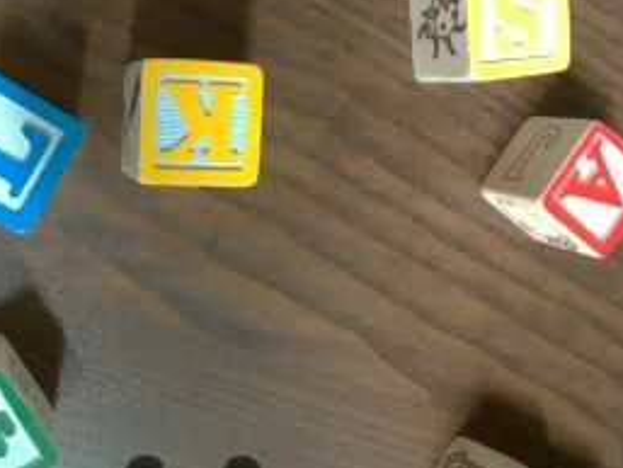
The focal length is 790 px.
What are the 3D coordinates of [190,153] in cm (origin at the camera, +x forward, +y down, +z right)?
(18.9, -1.9, -3.0)

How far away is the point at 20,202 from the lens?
0.176 m

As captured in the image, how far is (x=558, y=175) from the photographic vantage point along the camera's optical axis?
0.750ft

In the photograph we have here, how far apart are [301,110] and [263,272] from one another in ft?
0.159

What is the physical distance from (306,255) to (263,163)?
3.1 centimetres

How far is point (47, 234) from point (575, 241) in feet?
0.488

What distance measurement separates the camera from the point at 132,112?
0.627ft

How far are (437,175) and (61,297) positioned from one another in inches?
4.66

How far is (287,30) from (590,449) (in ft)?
0.587

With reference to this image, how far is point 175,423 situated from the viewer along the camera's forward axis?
0.761 ft

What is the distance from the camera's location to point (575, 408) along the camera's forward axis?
0.284 m

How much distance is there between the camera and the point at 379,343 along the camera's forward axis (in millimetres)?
252

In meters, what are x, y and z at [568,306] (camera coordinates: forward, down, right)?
(0.275, 0.024, 0.083)

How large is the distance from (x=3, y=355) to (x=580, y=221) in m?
0.162

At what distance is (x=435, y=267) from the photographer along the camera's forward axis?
0.835 ft

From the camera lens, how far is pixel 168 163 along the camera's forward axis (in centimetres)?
18.7

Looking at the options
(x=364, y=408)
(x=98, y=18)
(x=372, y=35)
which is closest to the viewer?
(x=98, y=18)

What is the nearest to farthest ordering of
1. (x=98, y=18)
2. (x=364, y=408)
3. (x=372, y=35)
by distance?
(x=98, y=18) < (x=372, y=35) < (x=364, y=408)

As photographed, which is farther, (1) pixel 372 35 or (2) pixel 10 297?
(1) pixel 372 35

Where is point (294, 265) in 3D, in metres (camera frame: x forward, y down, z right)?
(0.237, 0.009, -0.006)

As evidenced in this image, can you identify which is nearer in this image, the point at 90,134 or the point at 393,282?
the point at 90,134

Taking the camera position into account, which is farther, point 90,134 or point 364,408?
point 364,408

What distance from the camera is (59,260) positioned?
0.211 metres
